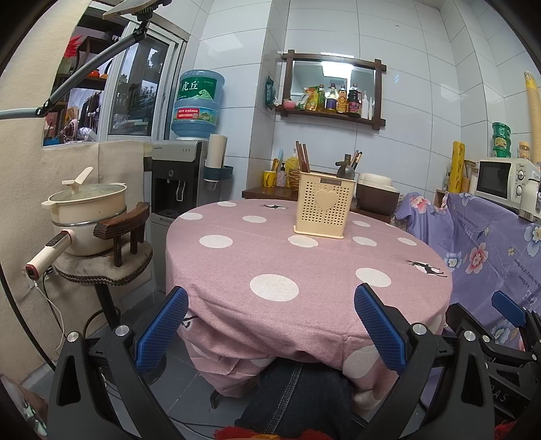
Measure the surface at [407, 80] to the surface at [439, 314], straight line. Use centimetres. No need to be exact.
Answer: Roughly 163 centimetres.
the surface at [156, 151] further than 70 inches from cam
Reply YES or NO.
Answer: NO
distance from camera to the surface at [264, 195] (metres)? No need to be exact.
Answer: The camera is 1.08 metres from the surface at [264, 195].
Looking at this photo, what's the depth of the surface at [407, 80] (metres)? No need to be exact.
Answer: Approximately 1.00 metres.
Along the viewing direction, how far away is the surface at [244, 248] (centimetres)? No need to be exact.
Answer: Approximately 41 centimetres.
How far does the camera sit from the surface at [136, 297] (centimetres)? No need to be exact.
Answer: 105 centimetres, roughly.
